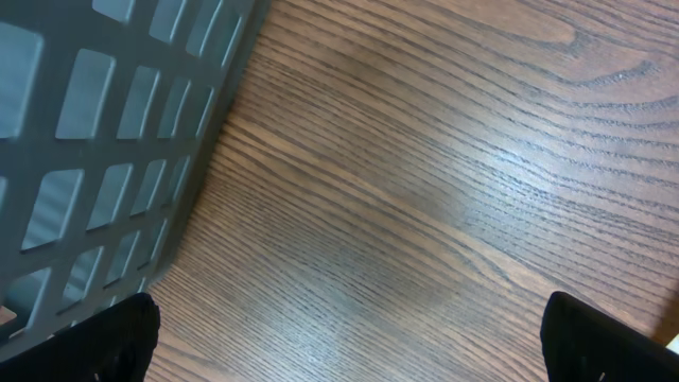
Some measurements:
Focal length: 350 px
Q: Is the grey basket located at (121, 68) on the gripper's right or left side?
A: left
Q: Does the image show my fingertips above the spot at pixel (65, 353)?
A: yes
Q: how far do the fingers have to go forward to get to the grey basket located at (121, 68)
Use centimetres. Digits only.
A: 5.8
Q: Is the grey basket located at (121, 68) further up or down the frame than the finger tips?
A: up
